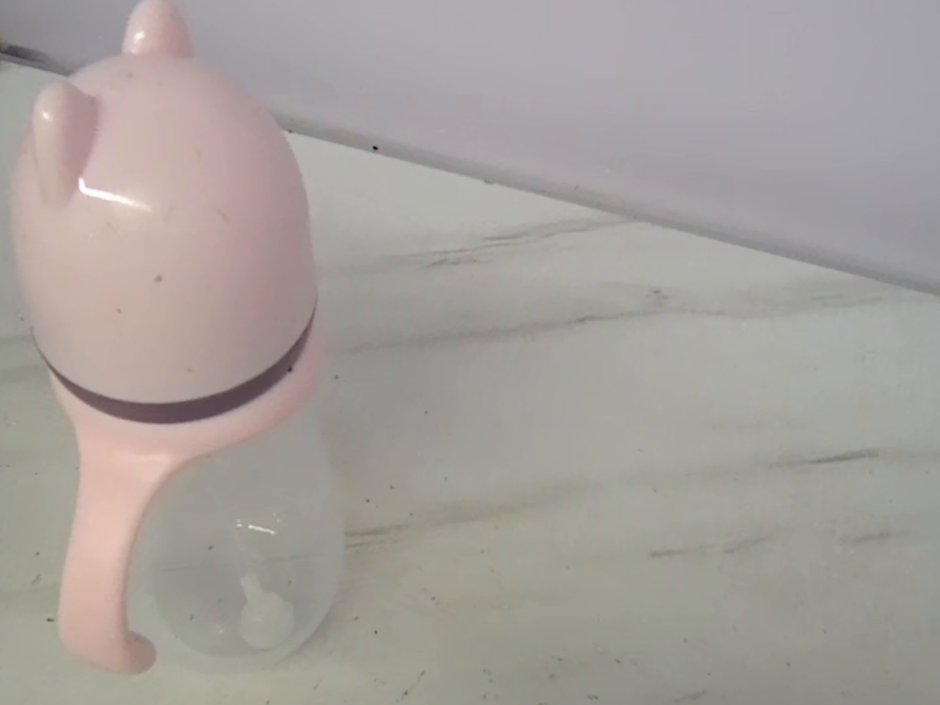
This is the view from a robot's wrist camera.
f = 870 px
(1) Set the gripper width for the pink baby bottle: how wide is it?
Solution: 6.1cm.
